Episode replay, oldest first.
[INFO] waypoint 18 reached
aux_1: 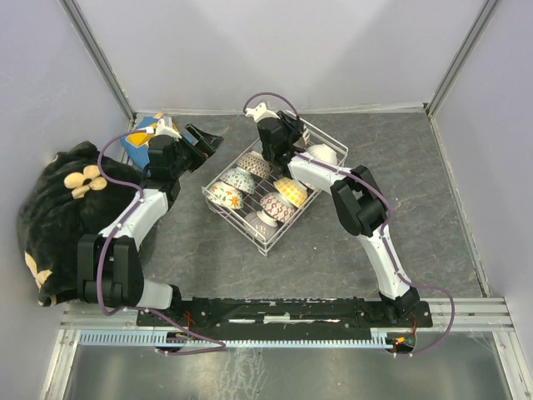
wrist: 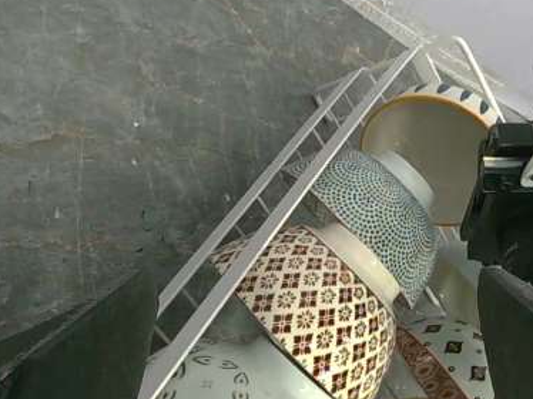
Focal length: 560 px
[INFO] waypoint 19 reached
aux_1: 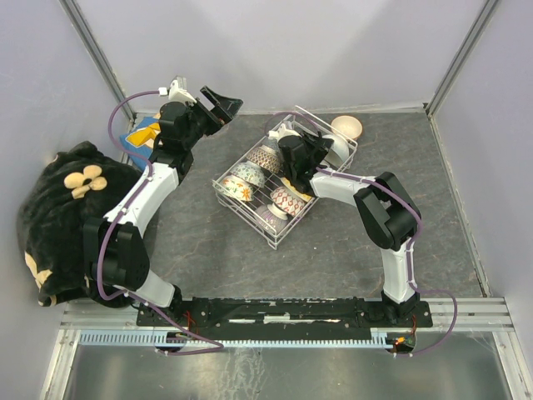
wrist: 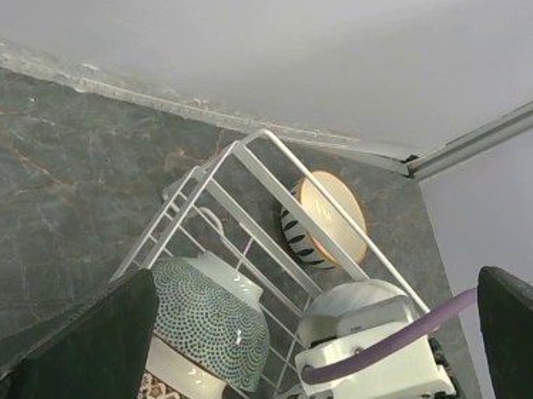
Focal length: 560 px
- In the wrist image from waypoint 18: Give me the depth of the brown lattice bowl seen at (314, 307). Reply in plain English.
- 246 mm from the camera.
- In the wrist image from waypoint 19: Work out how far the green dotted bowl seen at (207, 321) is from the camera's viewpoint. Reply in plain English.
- Depth: 332 mm.
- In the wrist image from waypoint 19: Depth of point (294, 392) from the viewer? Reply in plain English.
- Maybe 416 mm.
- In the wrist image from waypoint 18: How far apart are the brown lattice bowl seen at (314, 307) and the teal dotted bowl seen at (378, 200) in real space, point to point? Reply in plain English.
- Looks like 76 mm.
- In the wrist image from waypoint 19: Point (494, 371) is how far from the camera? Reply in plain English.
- Depth: 126 mm.
